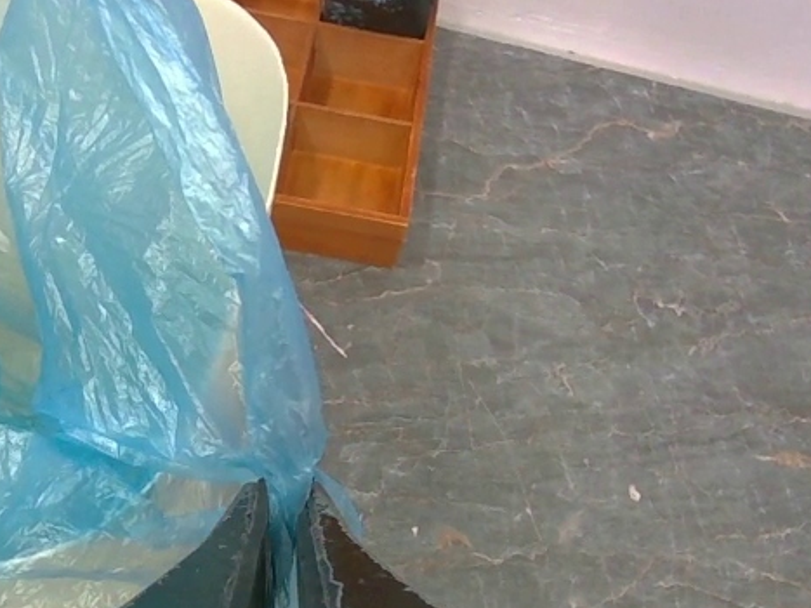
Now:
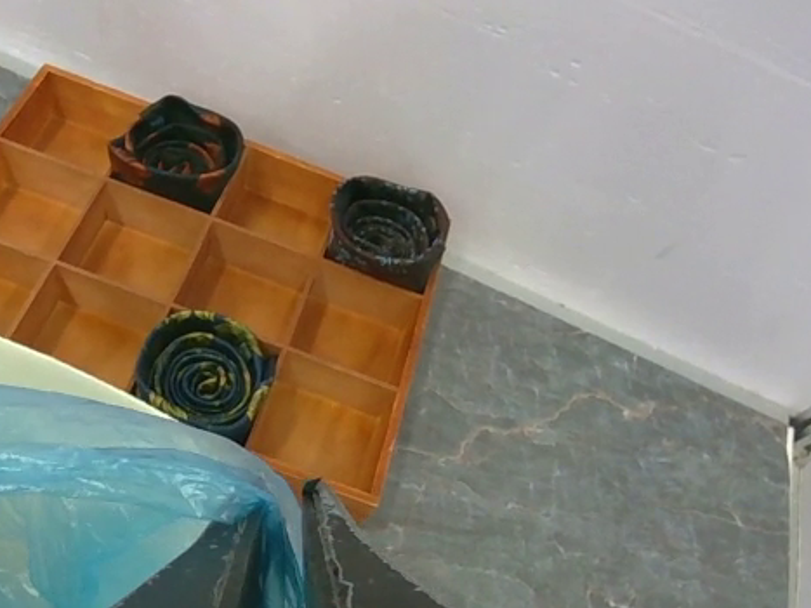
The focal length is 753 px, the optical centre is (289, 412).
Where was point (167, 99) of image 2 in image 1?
out of view
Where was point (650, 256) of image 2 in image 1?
out of view
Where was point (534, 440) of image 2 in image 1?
[559, 170]
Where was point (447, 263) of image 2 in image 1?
[445, 23]
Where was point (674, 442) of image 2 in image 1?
[706, 154]
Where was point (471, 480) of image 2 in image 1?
[501, 213]
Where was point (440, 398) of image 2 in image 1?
[458, 146]
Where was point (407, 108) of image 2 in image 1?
out of view
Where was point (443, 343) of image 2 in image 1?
[454, 96]
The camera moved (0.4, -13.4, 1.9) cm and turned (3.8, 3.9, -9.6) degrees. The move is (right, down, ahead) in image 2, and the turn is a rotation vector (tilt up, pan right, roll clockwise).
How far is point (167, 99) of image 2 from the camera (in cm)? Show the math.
Same point in image 1: out of view, so can't triangulate
Depth by eye ≈ 56.2 cm
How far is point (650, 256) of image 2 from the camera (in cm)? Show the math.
Same point in image 1: out of view, so can't triangulate
Depth by eye ≈ 58.7 cm
